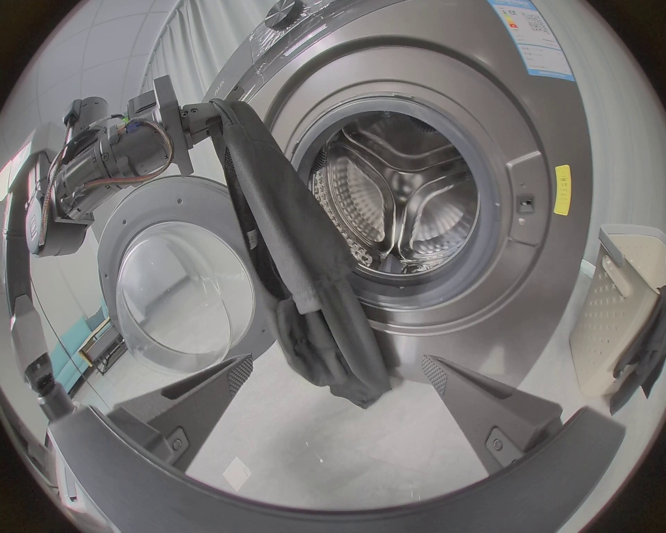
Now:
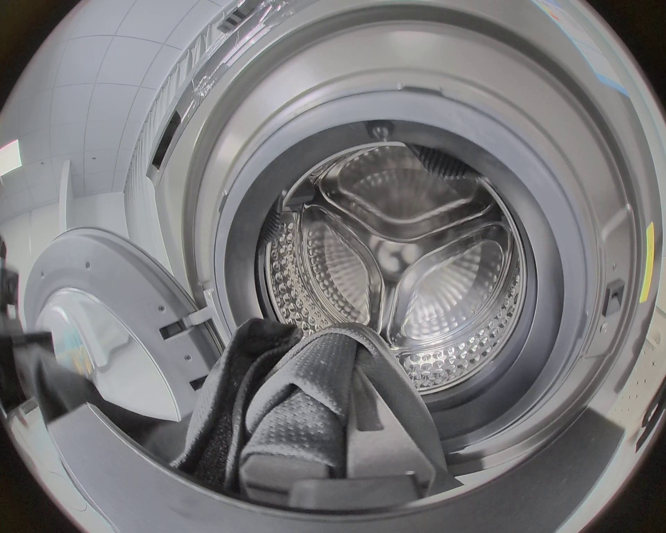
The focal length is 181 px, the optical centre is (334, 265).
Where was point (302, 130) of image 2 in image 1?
[345, 111]
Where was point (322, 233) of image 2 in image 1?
[345, 166]
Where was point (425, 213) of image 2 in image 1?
[426, 151]
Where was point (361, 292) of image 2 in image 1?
[378, 215]
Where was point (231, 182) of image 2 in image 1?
[298, 135]
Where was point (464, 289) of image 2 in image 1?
[460, 213]
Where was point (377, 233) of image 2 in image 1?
[390, 165]
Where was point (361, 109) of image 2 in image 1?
[375, 104]
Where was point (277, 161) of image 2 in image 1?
[331, 125]
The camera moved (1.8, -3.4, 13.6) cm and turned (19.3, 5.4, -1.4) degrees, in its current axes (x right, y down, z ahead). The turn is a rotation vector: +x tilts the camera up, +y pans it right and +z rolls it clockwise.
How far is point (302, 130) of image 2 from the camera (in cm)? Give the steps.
Match in image 1: (345, 111)
Lens distortion: too large to triangulate
Estimated depth: about 9.5 cm
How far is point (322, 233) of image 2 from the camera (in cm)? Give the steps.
Match in image 1: (345, 166)
Lens distortion: too large to triangulate
Estimated depth: about 45.8 cm
